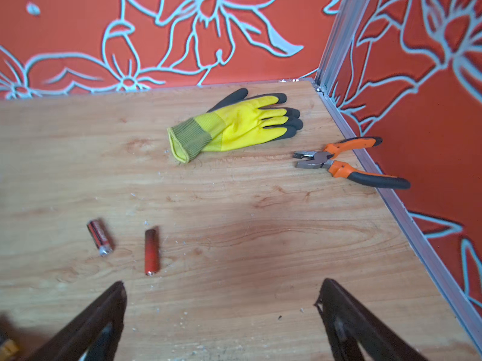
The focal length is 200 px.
In gripper-forward terms, how far away is the red battery at (152, 242) from the tips, in centimeters? Round it. Reply in plain English. Moving straight along its axis, the tool tip reaches the level of the red battery at (152, 242) after 13 cm.
Could you work out how far sideways the hand has to go to line up with the red battery at (152, 242), in centimeters? Round it. Reply in plain English. The TCP must translate sideways to align with the red battery at (152, 242), by 9 cm left.
